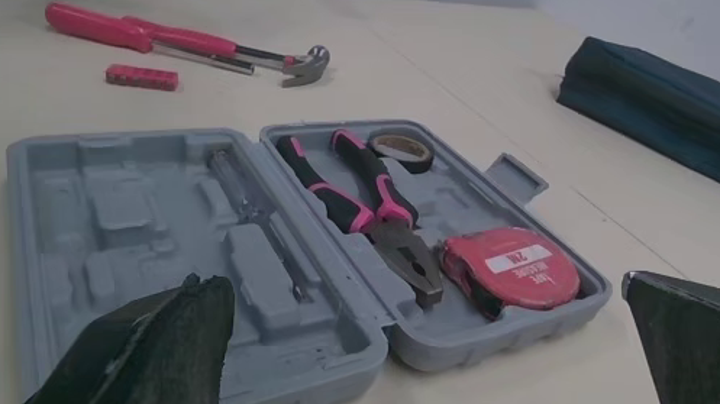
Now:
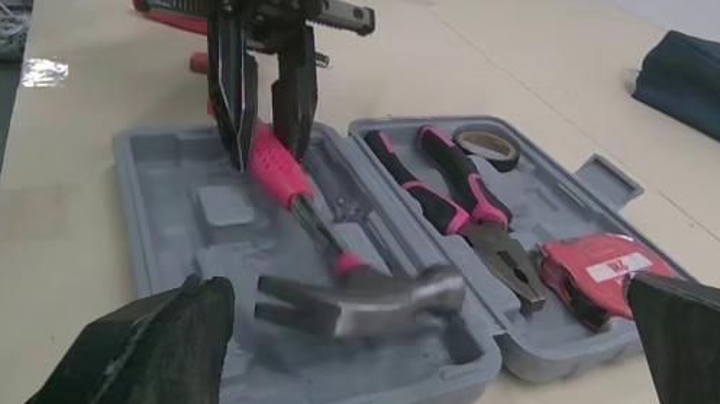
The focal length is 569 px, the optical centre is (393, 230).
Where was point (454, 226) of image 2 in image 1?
[356, 225]
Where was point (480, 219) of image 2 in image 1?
[384, 217]
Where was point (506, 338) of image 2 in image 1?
[395, 328]
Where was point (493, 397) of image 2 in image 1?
[383, 387]
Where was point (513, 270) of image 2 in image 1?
[412, 263]
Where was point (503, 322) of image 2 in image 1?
[394, 313]
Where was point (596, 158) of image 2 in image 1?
[504, 157]
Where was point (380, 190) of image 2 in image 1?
[284, 192]
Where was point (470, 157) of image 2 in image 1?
[381, 159]
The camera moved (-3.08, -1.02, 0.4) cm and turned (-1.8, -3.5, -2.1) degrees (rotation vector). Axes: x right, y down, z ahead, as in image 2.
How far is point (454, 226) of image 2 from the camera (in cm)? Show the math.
In image 1: (356, 225)
Lens distortion: small
Corrected for the turn = (356, 225) rotated by (1.8, 3.5, 2.1) degrees = (391, 206)
Parallax in x = 391 − 454 = -63 px
Pixels from centre = 391 − 393 = -2 px
Depth = (focal length × move right − pixels from centre × move ahead) / parallax = (569 × (-3.08) − (-2) × 0.4) / (-63) = (-1752.52 − (-0.8)) / (-63) = -1751.72 / (-63) = 27.8 cm
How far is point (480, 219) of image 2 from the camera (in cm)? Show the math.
In image 1: (384, 217)
Lens distortion: small
Corrected for the turn = (384, 217) rotated by (1.8, 3.5, 2.1) degrees = (420, 199)
Parallax in x = 420 − 480 = -60 px
Pixels from centre = 420 − 393 = 27 px
Depth = (focal length × move right − pixels from centre × move ahead) / parallax = (569 × (-3.08) − 27 × 0.4) / (-60) = (-1752.52 − 10.8) / (-60) = -1763.32 / (-60) = 29.4 cm
